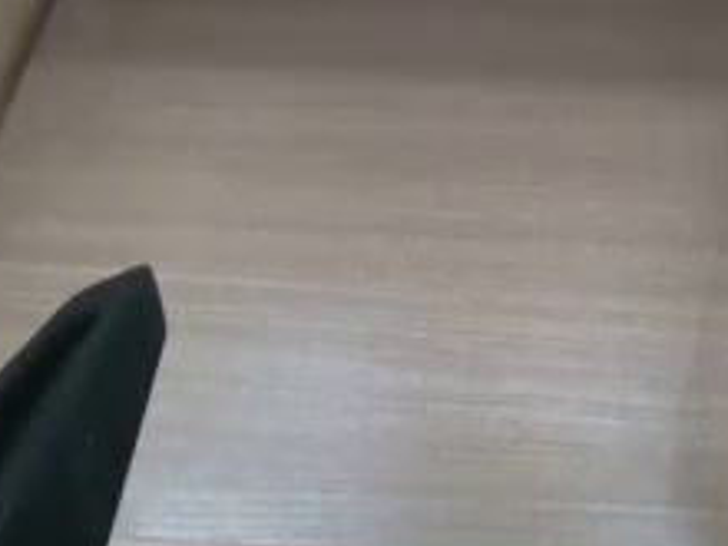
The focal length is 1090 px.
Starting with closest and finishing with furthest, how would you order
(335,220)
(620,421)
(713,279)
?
(620,421), (713,279), (335,220)

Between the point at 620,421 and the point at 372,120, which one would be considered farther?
the point at 372,120

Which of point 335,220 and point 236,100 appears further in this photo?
point 236,100

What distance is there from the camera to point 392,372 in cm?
48.2

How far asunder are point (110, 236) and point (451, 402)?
0.615ft

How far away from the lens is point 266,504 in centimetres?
44.9

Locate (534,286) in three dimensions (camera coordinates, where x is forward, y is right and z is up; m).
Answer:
(0.504, 0.079, -0.007)

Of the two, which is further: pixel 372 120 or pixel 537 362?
pixel 372 120

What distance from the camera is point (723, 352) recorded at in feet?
1.560

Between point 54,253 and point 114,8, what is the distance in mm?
171

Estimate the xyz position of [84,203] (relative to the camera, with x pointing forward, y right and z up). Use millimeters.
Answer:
(555, -136, 32)

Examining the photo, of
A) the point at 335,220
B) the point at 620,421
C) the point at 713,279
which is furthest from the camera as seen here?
the point at 335,220

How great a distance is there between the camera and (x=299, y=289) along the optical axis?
0.513m

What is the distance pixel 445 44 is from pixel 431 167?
8.9 cm

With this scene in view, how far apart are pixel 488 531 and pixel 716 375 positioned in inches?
4.96

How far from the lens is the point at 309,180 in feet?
1.812

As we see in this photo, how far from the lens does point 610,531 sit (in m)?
0.427

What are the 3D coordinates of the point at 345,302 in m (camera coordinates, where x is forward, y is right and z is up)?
(0.507, -0.008, -0.015)

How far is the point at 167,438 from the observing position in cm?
47.3

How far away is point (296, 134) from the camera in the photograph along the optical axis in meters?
0.572

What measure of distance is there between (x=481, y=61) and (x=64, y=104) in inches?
8.64

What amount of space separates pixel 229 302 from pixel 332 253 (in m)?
0.053

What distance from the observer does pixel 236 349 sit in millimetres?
496
